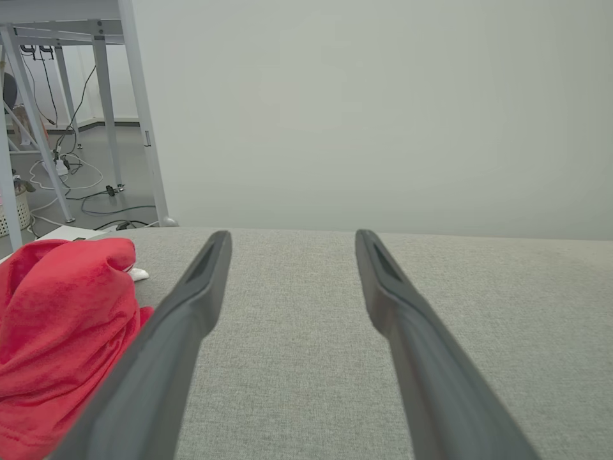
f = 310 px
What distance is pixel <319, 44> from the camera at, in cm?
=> 55.4
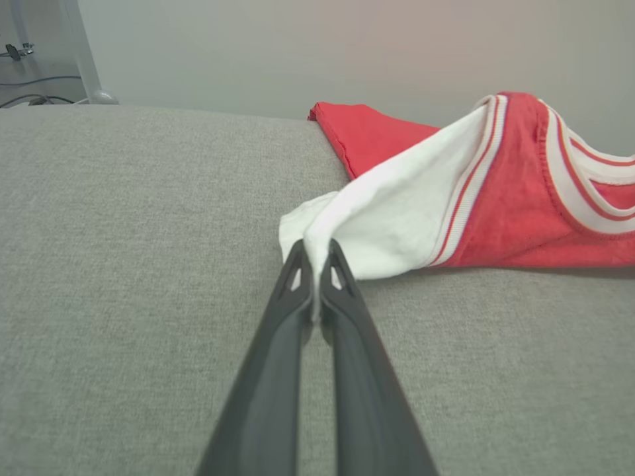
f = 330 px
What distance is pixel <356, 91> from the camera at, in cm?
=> 53.7
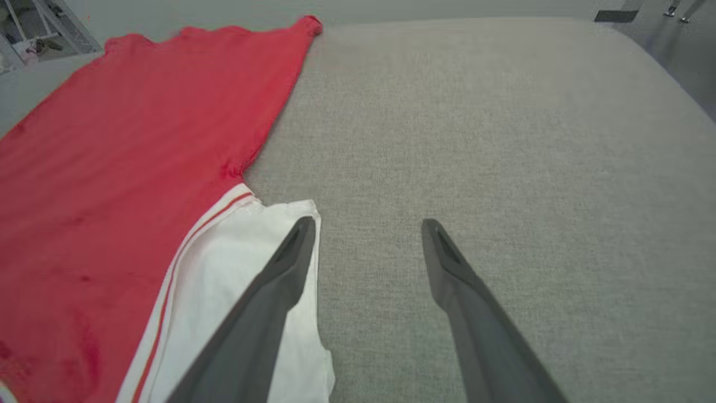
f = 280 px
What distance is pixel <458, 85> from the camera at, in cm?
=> 25.1
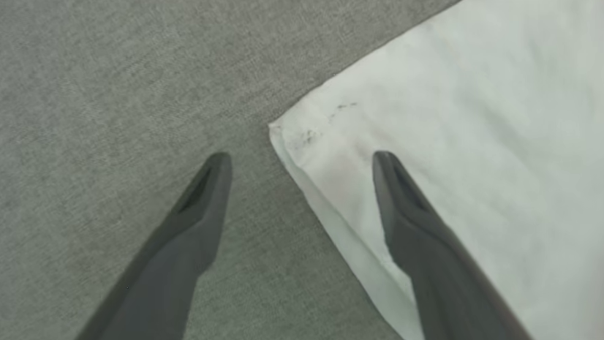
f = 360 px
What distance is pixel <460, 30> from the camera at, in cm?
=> 11.8
